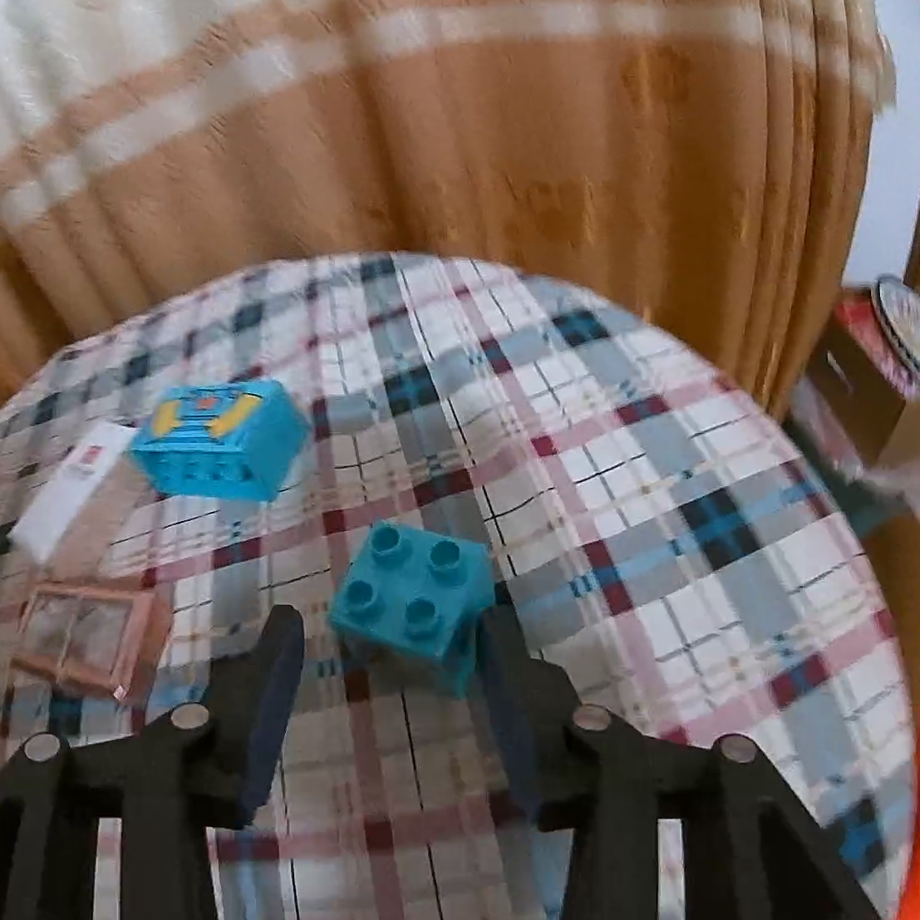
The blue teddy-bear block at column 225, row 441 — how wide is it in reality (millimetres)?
48

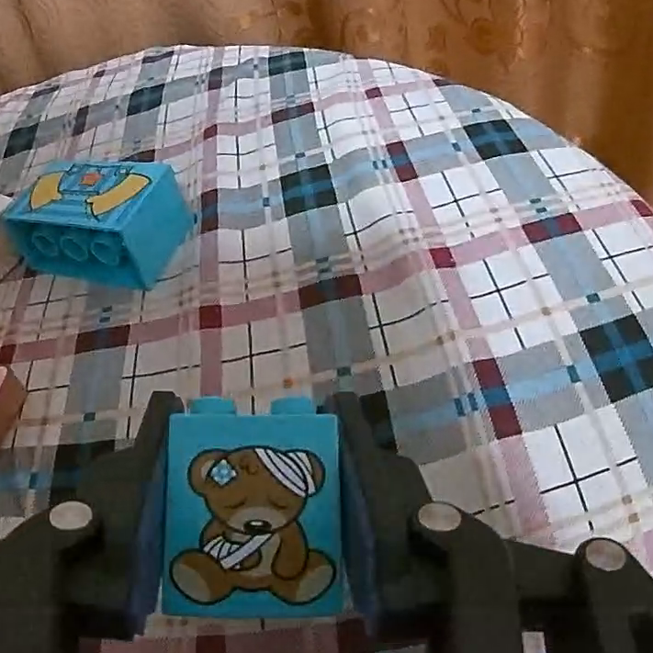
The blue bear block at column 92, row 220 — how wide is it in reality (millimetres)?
48

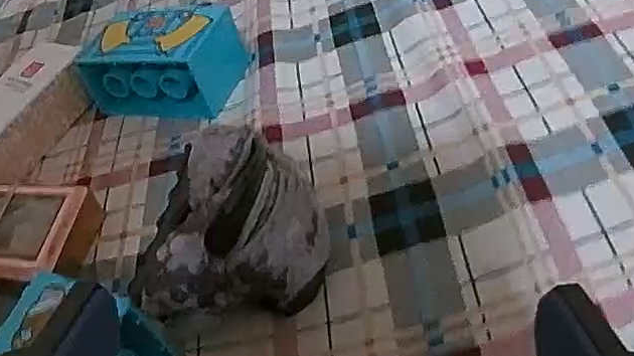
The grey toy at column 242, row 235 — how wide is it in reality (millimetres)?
50

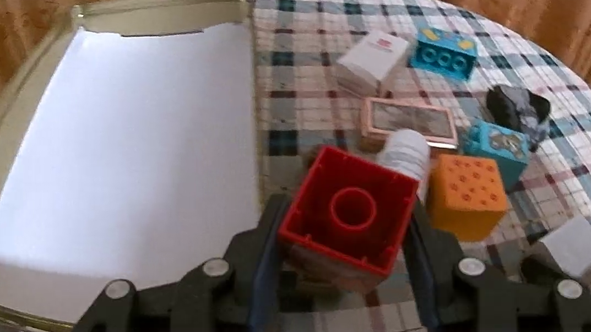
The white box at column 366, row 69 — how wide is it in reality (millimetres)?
43

